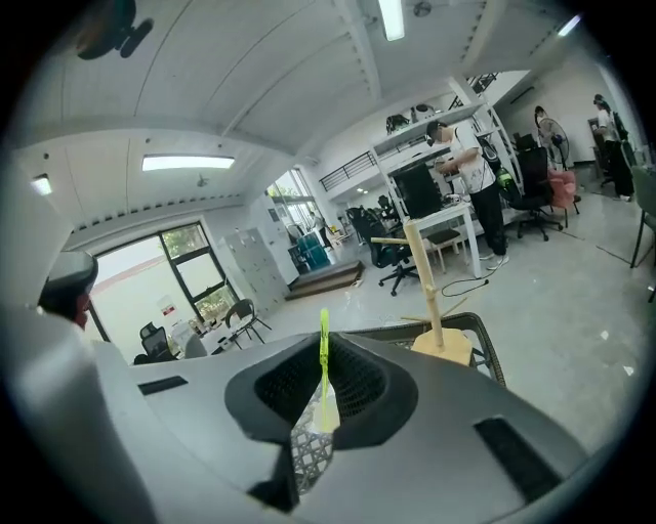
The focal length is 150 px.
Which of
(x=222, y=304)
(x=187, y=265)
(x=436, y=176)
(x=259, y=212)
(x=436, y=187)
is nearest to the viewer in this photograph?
(x=436, y=187)

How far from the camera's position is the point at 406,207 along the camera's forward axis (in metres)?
1.44

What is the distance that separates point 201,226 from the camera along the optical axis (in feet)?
9.47

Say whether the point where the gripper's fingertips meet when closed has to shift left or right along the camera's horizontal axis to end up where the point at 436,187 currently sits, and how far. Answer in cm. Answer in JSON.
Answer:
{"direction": "right", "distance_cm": 104.7}

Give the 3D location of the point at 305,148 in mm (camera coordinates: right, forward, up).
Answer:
(-471, 2696, 2199)

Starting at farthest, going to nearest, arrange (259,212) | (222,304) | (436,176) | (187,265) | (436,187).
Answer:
(259,212)
(222,304)
(187,265)
(436,176)
(436,187)

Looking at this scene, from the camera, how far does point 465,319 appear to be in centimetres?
35.7

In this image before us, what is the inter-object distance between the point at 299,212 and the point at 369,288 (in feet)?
14.72

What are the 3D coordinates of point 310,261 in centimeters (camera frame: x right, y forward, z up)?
(-55.9, 440.8, -6.7)

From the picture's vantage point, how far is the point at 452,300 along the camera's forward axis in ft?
4.00

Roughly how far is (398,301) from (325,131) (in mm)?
3115

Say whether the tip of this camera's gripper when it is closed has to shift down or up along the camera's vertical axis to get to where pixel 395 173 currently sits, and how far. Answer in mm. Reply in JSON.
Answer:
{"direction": "up", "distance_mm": 1294}

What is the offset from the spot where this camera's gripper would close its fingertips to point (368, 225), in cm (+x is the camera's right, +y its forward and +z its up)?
(49.4, 178.5, 47.4)

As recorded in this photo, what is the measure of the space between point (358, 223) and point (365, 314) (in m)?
1.09

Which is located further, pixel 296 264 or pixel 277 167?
pixel 296 264

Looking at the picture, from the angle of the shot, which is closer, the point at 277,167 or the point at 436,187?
the point at 436,187

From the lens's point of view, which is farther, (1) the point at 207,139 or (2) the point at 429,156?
(2) the point at 429,156

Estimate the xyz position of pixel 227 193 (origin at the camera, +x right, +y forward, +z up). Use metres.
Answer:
(-2.414, 3.115, 1.539)

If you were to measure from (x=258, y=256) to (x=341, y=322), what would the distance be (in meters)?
2.41

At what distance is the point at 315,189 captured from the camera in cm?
618.7

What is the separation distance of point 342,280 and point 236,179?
3045mm

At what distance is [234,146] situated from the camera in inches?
74.33

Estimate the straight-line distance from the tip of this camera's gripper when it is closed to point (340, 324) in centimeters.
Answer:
183.4

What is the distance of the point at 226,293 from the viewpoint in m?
3.03

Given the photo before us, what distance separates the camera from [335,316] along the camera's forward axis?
6.538 ft

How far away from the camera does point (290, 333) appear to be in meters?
2.08

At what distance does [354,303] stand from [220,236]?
3.13 meters
